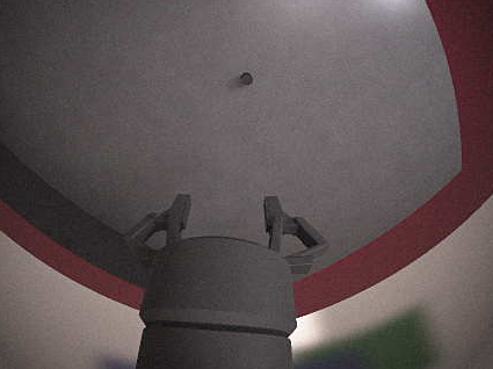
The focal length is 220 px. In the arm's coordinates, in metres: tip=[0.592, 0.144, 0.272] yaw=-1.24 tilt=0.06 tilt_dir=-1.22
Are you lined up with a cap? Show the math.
Cap: pixel (246, 79)
Where the gripper would land: (228, 98)
Offset right in the picture ≈ 0.030 m
Offset up in the picture ≈ 0.037 m
Picture right, in the arm's axes = (cos(yaw), sin(yaw)) = (cos(-1.24), sin(-1.24)) = (0.325, -0.946)
Picture up, in the arm's axes = (-sin(yaw), cos(yaw)) = (0.946, 0.325)
Move = offset right · picture right + offset up · picture up = 0.030 · (0.325, -0.946) + 0.037 · (0.946, 0.325) = (0.045, -0.016) m
Goal = tip + move = (0.592, 0.144) + (0.045, -0.016) = (0.637, 0.128) m
Distance to move = √(0.045² + (-0.016)²) = 0.048 m
Lined up (within 0.02 m)? 0.048 ≥ 0.02, so no
